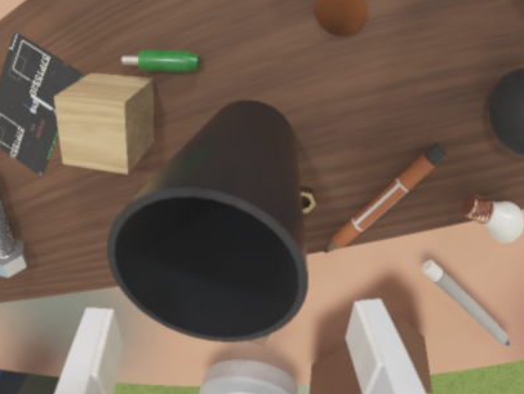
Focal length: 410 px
left or right to line up w/ the cube at pixel [106, 122]?
left
left or right to line up w/ the pen at pixel [387, 197]?
right
left or right to line up w/ the nut?
right
left or right to line up w/ the coin at pixel [341, 12]?
right
left or right to line up w/ the bulb?
right
left or right to line up w/ the spot at [363, 27]?
right
find the forward offset of the bulb from the fingertips along the tool axis
I need it in cm.
about 6.6 cm
